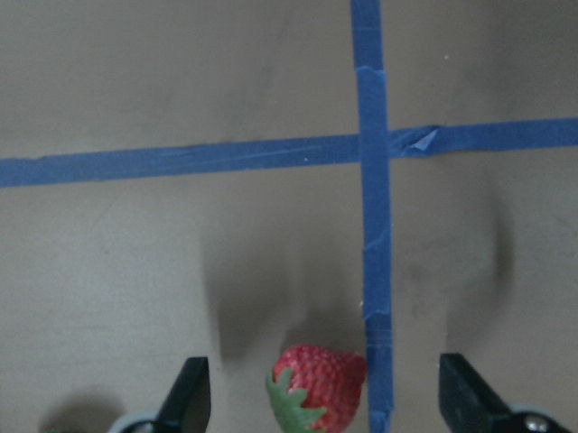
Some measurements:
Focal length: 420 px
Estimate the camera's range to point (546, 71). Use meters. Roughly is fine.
around 0.15 meters
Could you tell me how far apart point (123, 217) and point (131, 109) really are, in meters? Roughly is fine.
around 0.04 meters
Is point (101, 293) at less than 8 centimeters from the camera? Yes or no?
no
